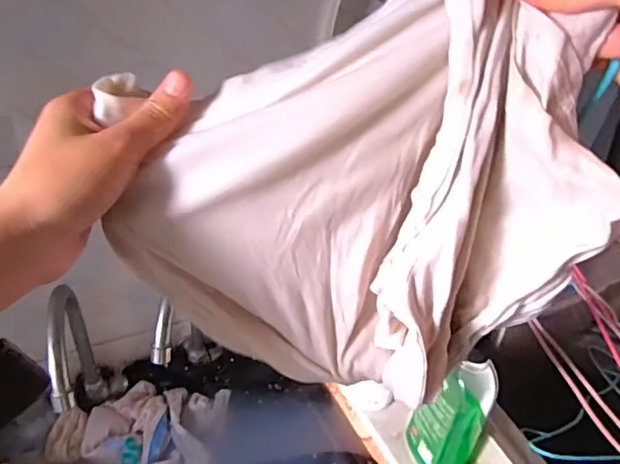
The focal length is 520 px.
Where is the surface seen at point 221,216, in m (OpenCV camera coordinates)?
(-0.046, -0.008, 0.265)

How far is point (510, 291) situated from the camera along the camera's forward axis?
0.286m

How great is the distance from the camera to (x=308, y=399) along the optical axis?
831 mm

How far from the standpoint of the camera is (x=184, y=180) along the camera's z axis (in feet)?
0.822

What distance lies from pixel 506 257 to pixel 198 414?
23.06 inches

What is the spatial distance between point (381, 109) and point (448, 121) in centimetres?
3.2

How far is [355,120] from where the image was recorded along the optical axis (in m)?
0.243

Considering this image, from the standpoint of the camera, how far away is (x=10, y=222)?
8.08 inches

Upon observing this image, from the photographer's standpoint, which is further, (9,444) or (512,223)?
(9,444)

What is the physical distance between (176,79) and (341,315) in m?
0.163

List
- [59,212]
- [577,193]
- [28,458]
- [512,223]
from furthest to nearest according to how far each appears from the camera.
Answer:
1. [28,458]
2. [512,223]
3. [577,193]
4. [59,212]

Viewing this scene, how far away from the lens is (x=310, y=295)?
0.992ft

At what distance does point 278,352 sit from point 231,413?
495mm

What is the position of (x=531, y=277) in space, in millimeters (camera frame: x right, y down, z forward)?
(112, 22, 275)

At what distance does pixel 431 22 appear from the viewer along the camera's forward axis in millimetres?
234

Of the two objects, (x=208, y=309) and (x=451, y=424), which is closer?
(x=208, y=309)

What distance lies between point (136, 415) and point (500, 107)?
2.109ft

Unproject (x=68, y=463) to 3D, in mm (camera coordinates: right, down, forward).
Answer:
(-311, 297, 663)

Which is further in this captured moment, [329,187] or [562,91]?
[329,187]

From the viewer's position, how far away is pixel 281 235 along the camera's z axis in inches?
11.00

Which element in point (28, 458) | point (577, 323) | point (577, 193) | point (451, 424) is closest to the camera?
point (577, 193)

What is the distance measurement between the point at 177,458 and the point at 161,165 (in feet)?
1.871

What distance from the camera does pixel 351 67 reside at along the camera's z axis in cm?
24.1
